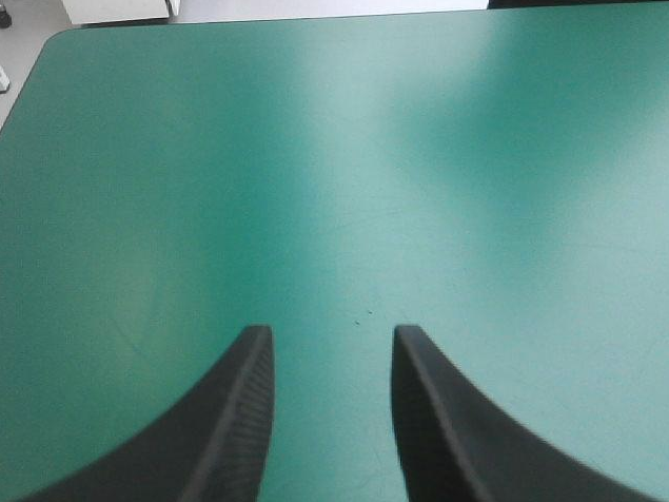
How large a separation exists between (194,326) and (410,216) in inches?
7.93

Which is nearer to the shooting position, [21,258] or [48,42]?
[21,258]

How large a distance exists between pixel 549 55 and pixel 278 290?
421 millimetres

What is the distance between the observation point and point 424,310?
399 millimetres

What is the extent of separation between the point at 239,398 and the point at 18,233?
458 millimetres

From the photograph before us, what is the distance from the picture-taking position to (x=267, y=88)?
1.872 feet

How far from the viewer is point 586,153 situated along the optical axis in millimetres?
496

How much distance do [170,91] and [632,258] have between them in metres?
0.483

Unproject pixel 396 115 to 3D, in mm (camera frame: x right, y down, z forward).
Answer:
(65, -141, 537)

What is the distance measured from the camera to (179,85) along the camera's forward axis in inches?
22.78

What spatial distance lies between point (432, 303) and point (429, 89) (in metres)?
0.269

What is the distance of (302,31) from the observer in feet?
2.083

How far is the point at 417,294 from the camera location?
408mm

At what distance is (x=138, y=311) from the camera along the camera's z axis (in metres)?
0.409

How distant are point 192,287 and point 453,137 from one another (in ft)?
0.945

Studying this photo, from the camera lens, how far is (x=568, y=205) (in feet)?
1.505

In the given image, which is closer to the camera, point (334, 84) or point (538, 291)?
point (538, 291)

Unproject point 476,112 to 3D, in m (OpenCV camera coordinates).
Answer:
(0.147, -0.144, 0.536)

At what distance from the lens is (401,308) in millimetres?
402

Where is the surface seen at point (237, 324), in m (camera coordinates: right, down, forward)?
(-0.074, 0.056, 0.400)
